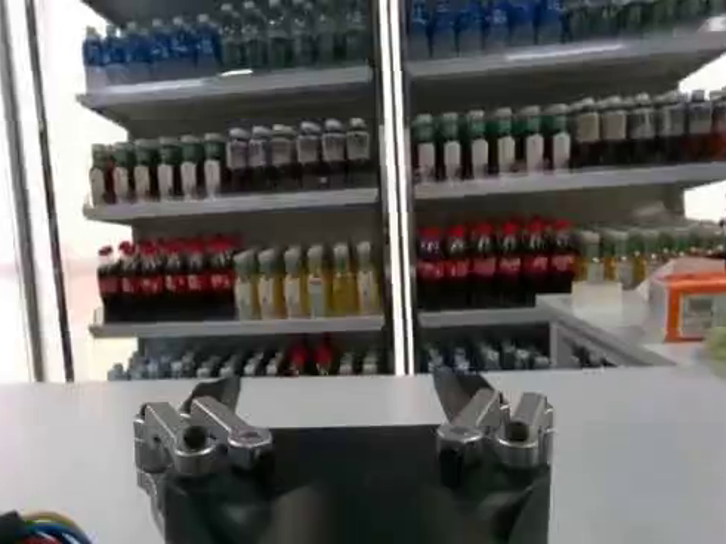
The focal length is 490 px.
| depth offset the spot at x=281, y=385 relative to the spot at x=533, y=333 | -0.9 meters. |
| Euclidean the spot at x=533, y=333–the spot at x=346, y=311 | 0.6 meters. |
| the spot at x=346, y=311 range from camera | 1.4 meters. |
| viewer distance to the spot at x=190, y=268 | 1.4 meters. |
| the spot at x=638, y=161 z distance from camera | 1.4 meters. |
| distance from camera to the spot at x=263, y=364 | 1.5 meters. |
